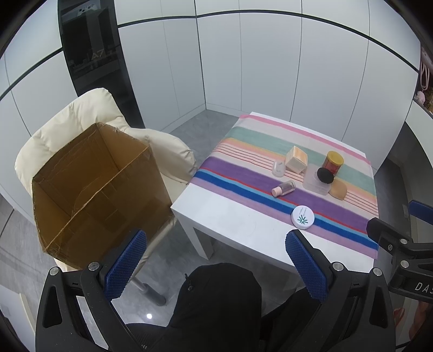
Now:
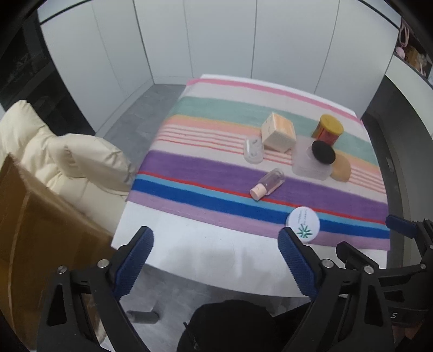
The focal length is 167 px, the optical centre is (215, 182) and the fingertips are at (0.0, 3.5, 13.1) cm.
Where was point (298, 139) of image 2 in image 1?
[309, 165]
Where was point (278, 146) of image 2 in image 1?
[295, 168]
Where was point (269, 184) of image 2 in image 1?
[284, 188]
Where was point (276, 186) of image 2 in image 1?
[289, 191]
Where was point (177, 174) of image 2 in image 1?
[227, 173]
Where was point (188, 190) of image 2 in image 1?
[233, 184]
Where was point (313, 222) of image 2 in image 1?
[310, 216]
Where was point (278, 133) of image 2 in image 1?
[295, 159]
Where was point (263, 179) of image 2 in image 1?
[281, 184]
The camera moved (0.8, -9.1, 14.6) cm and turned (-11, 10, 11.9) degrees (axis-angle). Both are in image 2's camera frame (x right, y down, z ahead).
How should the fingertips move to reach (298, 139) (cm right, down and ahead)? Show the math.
Same point in image 1: (309, 165)
Lens distortion: too large to triangulate
Depth by eye ≈ 28.2 cm
Right of the camera ≈ 15.8 cm
Down from the camera ≈ -8.3 cm
Offset = (right, down, depth) - fingertips = (15.8, -8.3, 28.2) - (0.0, 3.5, 13.1) = (15.8, -11.8, 15.1) cm
If I closed now, would that point be between the fingertips? no
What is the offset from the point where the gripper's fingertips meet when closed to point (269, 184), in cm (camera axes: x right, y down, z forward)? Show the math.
Same point in image 1: (284, 188)
Lens distortion: small
Without the rotation = (284, 188) rotated by (11, -10, -11.9) degrees = (249, 145)
Disparity in y = 145 - 184 = -39 px
Pixels from centre = 145 - 182 = -37 px
Depth = (focal length × move down - pixels from centre × move ahead) / disparity = (167 × (-9.1) - (-37) × 14.6) / (-39) = (-1519.7 - (-540.2)) / (-39) = -979.5 / (-39) = 25.1 cm
Right of the camera ≈ 8.5 cm
Down from the camera ≈ 0.3 cm
Offset = (right, down, depth) - fingertips = (8.5, 0.3, 25.1) - (0.0, 3.5, 13.1) = (8.5, -3.2, 12.0) cm
If I closed now, would that point be between the fingertips? no
